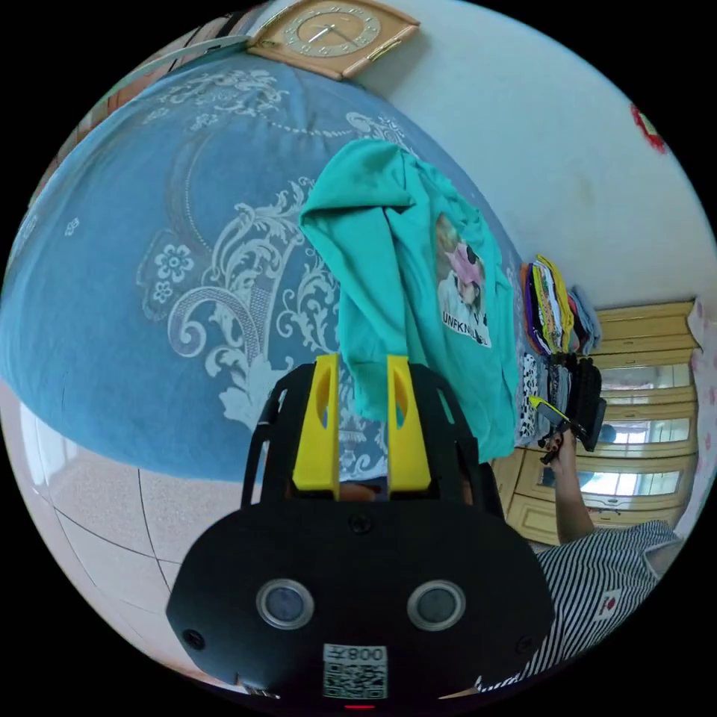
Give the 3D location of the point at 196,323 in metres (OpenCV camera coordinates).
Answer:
(-0.237, -0.059, 0.246)

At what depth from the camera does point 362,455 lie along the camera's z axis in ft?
1.290

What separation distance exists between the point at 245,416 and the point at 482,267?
106.7cm

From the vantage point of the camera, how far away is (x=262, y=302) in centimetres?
30.7

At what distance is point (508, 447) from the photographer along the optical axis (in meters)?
0.739

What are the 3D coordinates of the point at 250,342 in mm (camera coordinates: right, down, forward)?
(-167, -34, 293)

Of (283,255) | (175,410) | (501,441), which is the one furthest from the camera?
(501,441)

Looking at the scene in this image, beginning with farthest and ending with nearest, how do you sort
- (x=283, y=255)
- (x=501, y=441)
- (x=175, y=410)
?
(x=501, y=441) > (x=283, y=255) > (x=175, y=410)

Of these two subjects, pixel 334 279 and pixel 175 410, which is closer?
pixel 175 410

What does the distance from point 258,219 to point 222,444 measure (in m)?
0.378

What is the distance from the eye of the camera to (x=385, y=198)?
0.404 m

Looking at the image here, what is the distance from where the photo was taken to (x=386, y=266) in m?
0.368

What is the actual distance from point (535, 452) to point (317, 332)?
9.282 ft

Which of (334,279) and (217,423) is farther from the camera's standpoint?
(334,279)

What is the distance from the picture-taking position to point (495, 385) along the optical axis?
0.727 meters

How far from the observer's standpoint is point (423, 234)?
0.425 meters

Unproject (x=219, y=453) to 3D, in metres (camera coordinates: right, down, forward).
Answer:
(-0.207, 0.129, 0.251)

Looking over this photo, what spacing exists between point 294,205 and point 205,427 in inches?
16.84

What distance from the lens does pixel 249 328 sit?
29.3 cm

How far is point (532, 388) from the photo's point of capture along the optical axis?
1178 mm

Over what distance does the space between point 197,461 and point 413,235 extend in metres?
0.592

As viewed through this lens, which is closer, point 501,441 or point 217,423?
point 217,423

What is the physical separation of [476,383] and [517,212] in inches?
54.49
